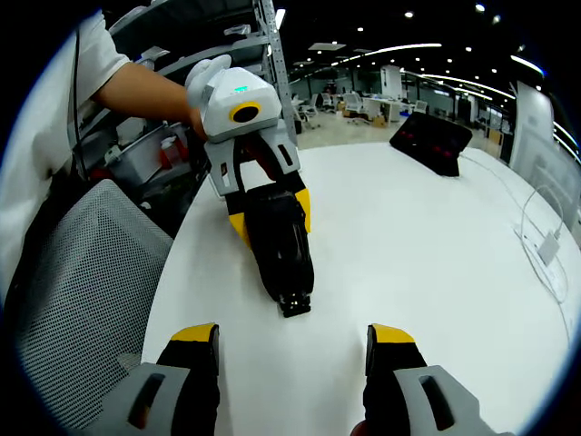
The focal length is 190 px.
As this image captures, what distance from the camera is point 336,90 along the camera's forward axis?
4239mm

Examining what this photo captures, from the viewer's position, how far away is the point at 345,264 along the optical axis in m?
0.19

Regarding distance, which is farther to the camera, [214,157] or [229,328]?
[214,157]

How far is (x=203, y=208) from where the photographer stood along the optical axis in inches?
12.23

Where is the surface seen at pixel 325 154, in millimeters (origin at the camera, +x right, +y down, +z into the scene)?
(75, -177, 417)

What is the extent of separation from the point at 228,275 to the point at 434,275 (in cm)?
21.9

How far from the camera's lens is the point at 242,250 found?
0.22 metres

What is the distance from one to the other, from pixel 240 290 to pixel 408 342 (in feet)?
0.51

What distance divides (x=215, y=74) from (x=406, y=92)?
5842mm

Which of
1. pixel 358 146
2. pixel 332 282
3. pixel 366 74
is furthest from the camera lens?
pixel 366 74

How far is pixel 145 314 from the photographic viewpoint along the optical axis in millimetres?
182

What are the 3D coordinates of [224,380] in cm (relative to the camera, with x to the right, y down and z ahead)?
(-5.5, 11.9, 11.3)

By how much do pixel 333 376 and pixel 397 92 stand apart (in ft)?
18.59

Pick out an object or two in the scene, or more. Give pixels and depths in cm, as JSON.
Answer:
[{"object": "small metal hook", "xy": [295, 304], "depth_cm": 15.2}]

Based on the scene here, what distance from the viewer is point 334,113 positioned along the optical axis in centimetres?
407.7

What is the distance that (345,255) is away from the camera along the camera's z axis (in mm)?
196

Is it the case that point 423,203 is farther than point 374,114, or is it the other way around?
point 374,114

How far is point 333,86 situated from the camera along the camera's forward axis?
4.18 meters
